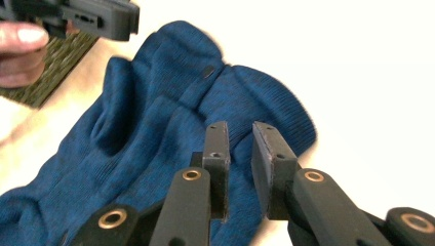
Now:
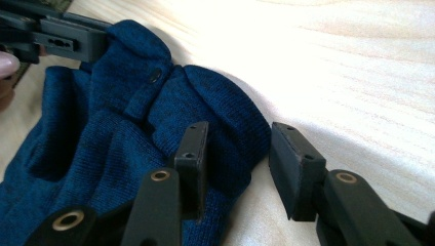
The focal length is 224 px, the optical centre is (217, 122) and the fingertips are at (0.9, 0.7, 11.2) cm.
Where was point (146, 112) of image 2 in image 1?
[199, 101]
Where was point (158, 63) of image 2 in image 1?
[210, 61]
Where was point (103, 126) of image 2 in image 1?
[162, 110]
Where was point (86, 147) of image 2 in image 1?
[148, 126]
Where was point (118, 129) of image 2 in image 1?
[175, 114]
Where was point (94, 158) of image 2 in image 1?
[153, 136]
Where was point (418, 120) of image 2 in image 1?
out of view
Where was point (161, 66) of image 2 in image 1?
[213, 63]
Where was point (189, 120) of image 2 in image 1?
[241, 110]
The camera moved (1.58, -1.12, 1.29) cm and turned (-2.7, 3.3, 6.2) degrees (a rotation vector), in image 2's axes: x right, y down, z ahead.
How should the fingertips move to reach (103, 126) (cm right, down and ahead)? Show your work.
Same point in image 1: (162, 110)
Lens distortion: small
With the camera's turn undone = (162, 110) rotated by (2.7, -3.3, -6.2) degrees = (146, 106)
Disparity in x = 146 - 103 = 43 px
Pixels from centre = 146 - 217 = -71 px
Depth = (focal length · move right - pixels from centre · move ahead) / disparity = (224 · 1.58 - (-71) · 1.29) / 43 = (353.92 - (-91.59)) / 43 = 445.51 / 43 = 10.4 cm
Right of the camera = (x - centre x) · depth / focal length = (103 - 217) · 10.4 / 224 = -5.3 cm
Down from the camera = (y - centre y) · depth / focal length = (126 - 122) · 10.4 / 224 = 0.2 cm
From the fingertips = (right, down, depth) - fingertips = (-5.3, 0.2, 10.4) - (0.9, 0.7, 11.2) = (-6.2, -0.5, -0.8) cm
Between the fingers? no
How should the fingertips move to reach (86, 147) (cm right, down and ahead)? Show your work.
Same point in image 1: (148, 126)
Lens distortion: small
With the camera's turn undone = (148, 126) rotated by (2.7, -3.3, -6.2) degrees = (134, 124)
Disparity in x = 134 - 86 = 48 px
Pixels from centre = 134 - 217 = -83 px
Depth = (focal length · move right - pixels from centre · move ahead) / disparity = (224 · 1.58 - (-83) · 1.29) / 48 = (353.92 - (-107.07)) / 48 = 460.99 / 48 = 9.6 cm
Right of the camera = (x - centre x) · depth / focal length = (86 - 217) · 9.6 / 224 = -5.6 cm
Down from the camera = (y - centre y) · depth / focal length = (147 - 122) · 9.6 / 224 = 1.1 cm
From the fingertips = (right, down, depth) - fingertips = (-5.6, 1.1, 9.6) - (0.9, 0.7, 11.2) = (-6.5, 0.4, -1.6) cm
Between the fingers? no
